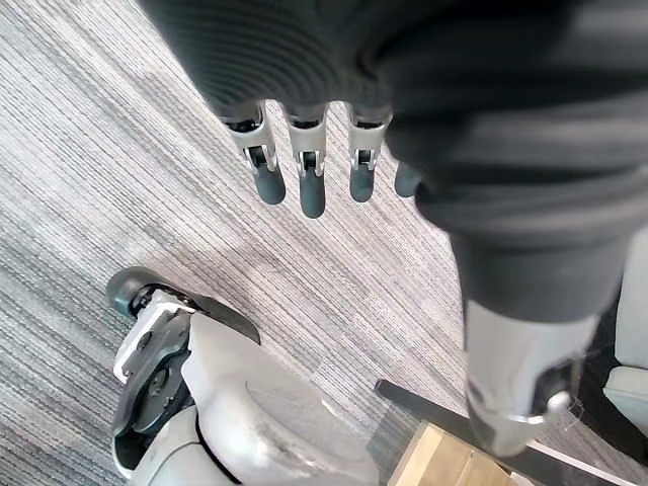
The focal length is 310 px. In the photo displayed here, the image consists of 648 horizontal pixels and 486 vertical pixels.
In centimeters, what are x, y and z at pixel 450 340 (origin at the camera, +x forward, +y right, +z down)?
(61.1, 23.7, 18.1)

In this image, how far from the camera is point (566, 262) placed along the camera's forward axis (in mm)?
56

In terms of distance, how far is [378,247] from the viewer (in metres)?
0.571

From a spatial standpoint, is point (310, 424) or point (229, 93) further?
point (310, 424)

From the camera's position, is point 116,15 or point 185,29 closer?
point 185,29

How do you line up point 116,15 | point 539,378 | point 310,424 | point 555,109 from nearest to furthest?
point 555,109
point 539,378
point 310,424
point 116,15

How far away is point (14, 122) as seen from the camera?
1.311ft

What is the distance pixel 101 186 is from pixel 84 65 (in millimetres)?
177

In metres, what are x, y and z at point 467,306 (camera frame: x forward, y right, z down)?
(0.073, 0.033, 0.013)

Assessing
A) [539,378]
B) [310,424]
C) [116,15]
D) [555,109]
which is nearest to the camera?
[555,109]

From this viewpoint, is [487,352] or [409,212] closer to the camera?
[487,352]

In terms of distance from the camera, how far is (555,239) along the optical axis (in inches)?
2.16

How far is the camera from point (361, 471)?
0.109m

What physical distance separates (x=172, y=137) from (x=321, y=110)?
46.7 centimetres

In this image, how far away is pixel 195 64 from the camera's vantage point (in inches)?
2.49

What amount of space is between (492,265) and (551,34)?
0.039m

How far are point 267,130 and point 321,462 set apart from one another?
12.3 cm

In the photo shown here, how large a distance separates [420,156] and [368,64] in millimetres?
20

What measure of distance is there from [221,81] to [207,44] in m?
0.013

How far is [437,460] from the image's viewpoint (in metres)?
0.391

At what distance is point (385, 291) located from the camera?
570mm

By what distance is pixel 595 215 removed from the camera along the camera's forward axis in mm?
52

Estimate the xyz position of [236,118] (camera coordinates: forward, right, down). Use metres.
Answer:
(0.092, -0.029, -0.040)
